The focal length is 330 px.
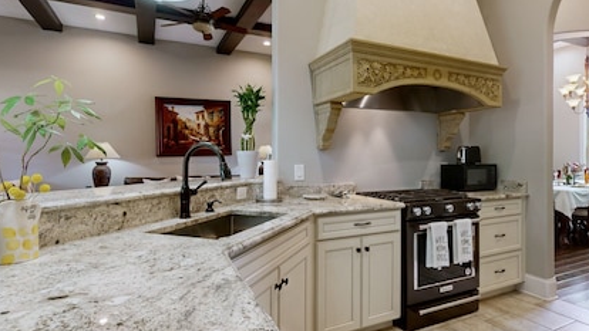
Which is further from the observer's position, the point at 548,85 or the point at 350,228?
the point at 548,85

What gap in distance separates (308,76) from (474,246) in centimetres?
194

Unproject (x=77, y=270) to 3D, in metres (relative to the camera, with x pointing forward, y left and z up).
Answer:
(1.07, 0.67, -0.33)

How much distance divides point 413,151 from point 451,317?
4.98 ft

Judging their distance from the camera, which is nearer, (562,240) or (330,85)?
(330,85)

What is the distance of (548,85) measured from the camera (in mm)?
2804

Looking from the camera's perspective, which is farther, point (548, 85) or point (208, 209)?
point (548, 85)

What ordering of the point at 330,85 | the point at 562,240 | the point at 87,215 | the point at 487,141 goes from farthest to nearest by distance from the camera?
the point at 562,240
the point at 487,141
the point at 330,85
the point at 87,215

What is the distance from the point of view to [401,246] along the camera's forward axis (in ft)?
7.77

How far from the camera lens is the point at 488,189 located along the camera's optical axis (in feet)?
10.2

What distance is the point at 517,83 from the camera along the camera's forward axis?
9.86ft

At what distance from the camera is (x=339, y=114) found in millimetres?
2689

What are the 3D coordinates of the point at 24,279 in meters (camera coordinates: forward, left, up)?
(1.01, 0.78, -0.33)

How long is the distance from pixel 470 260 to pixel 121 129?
5.45 metres

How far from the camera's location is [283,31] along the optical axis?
8.77 ft

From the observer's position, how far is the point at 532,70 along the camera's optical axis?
9.41 feet

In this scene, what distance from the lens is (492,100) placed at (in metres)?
2.80

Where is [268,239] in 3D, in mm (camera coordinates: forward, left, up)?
(1639, 121, -362)

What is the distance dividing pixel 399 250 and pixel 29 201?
210 cm

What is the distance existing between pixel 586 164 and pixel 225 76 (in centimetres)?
740

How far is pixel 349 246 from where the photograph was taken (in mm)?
2222

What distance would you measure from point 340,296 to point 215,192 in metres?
1.09

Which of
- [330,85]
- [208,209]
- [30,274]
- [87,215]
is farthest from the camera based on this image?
[330,85]
